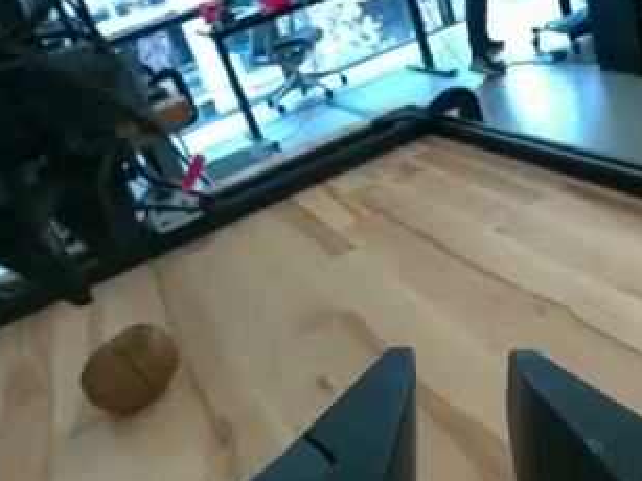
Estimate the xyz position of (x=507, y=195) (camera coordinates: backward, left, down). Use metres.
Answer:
(-0.594, -0.166, -0.040)

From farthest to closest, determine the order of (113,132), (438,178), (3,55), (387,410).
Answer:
(438,178) → (113,132) → (3,55) → (387,410)

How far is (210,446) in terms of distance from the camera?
419mm

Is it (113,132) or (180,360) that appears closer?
(113,132)

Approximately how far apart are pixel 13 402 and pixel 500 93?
378.1 centimetres

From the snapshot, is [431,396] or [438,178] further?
[438,178]

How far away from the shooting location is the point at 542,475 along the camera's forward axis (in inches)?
3.38

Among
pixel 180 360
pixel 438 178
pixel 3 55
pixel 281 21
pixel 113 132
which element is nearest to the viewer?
pixel 3 55

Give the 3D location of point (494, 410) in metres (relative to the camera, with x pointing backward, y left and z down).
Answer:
(-0.354, -0.093, 0.091)

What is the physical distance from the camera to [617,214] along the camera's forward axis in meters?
0.49

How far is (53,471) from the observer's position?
45.9 cm

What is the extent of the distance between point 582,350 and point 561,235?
14.3cm

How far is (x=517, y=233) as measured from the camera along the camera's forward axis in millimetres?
521

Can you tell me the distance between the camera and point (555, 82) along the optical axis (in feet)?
12.44

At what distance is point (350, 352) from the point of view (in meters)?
0.46

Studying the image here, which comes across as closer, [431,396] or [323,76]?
[431,396]

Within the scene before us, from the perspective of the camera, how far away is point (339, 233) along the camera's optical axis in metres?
0.65

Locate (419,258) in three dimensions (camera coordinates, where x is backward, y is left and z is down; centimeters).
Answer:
(-54.4, -8.0, 1.5)

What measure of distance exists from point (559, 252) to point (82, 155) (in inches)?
12.63

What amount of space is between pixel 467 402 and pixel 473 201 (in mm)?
272

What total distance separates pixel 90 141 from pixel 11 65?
0.208ft

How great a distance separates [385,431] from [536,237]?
1.515ft

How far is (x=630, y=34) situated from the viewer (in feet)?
10.99
